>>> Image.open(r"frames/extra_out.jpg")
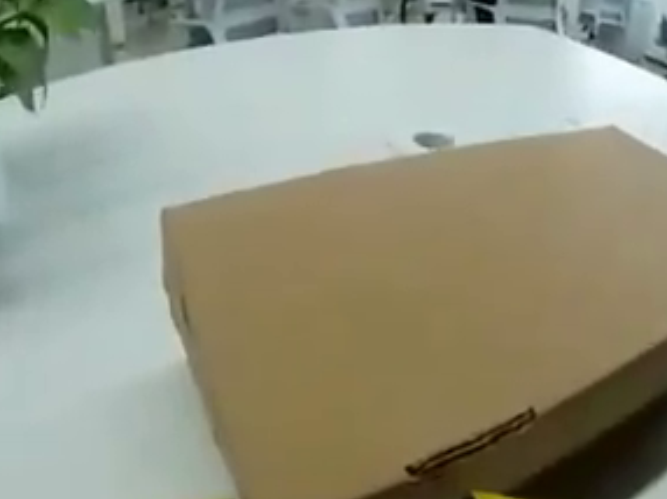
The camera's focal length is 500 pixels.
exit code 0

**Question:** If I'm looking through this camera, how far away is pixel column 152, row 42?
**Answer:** That's 405.0 centimetres.

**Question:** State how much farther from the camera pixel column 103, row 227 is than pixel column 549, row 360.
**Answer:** That's about 23.6 centimetres.

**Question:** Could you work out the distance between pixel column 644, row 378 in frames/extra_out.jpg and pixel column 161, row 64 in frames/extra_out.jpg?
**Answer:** Looks like 86.3 centimetres.

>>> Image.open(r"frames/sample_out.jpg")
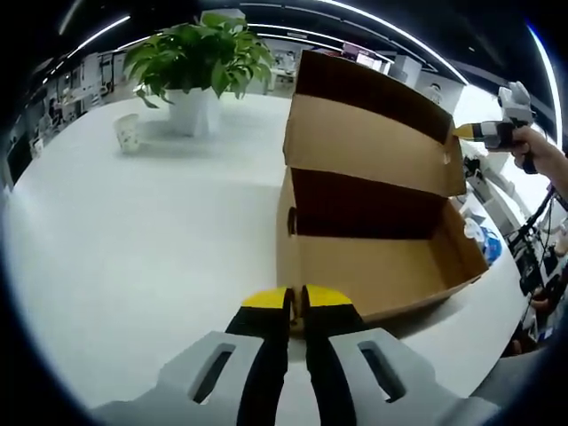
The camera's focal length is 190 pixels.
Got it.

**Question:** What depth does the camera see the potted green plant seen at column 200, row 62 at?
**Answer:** Estimated at 25.5 centimetres.

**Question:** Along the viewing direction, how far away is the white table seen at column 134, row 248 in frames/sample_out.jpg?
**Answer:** 17.6 centimetres from the camera.

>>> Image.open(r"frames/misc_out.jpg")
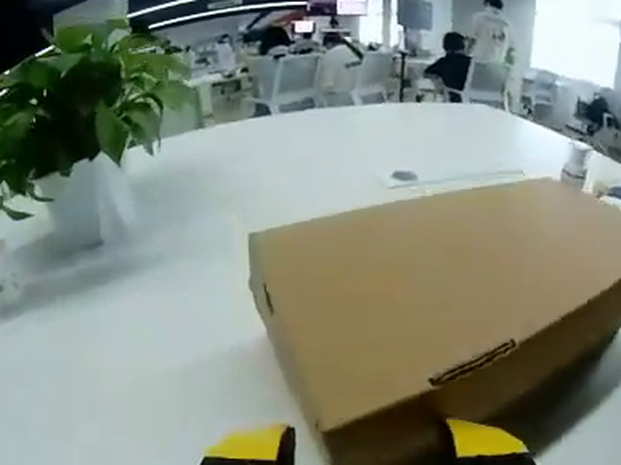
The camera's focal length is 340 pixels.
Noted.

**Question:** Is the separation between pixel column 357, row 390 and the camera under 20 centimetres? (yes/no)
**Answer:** yes

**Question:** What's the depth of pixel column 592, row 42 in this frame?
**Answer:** 314.3 centimetres or so.

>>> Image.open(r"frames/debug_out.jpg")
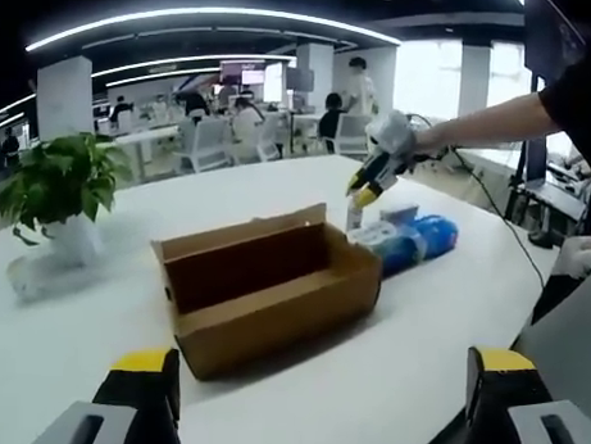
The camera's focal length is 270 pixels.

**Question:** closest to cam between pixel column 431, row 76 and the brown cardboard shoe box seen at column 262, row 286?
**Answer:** The nearer one is the brown cardboard shoe box seen at column 262, row 286.

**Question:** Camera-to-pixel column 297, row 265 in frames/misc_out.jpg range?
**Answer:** The camera is 18.2 centimetres from pixel column 297, row 265 in frames/misc_out.jpg.

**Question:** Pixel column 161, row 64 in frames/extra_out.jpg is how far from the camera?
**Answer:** Around 80.2 centimetres.

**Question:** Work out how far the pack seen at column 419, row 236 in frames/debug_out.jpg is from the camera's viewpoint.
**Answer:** It's 51.4 centimetres away.

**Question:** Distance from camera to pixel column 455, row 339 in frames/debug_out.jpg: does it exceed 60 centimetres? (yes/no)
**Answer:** no

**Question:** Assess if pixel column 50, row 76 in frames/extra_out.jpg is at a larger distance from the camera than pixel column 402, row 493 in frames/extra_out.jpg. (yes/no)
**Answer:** yes

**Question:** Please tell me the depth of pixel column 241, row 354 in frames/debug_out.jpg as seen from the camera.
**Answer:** 29.9 centimetres.

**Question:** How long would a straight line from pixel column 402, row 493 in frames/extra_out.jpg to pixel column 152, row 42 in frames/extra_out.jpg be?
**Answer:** Just about 470.8 centimetres.

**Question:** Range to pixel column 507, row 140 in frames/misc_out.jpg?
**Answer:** Looks like 70.1 centimetres.

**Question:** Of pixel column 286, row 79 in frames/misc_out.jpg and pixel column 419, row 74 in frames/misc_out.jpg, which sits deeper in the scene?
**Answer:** Pixel column 419, row 74 in frames/misc_out.jpg, I'd say.

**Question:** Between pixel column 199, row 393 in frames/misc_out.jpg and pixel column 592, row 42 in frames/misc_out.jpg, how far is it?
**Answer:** Close to 592.6 centimetres.

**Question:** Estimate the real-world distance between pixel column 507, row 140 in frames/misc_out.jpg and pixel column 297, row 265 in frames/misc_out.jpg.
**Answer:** approx 74.4 centimetres

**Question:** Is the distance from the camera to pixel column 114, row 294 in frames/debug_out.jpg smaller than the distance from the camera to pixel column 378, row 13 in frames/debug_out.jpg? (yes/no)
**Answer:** yes

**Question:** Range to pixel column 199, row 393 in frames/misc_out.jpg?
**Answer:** 22.2 centimetres, roughly.

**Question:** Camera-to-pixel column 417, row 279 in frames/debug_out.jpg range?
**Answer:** 46.8 centimetres from the camera.

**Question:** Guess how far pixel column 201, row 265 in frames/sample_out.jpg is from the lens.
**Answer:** Pixel column 201, row 265 in frames/sample_out.jpg sits about 19.1 centimetres away.

